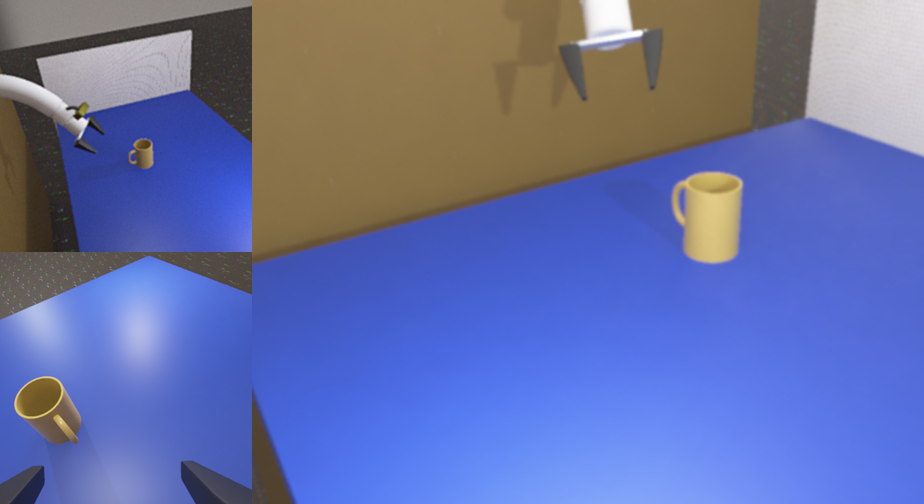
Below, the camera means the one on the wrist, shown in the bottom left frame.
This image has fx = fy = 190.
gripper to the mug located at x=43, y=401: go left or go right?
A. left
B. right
A. left

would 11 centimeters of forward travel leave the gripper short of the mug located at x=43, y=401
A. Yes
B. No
A. Yes

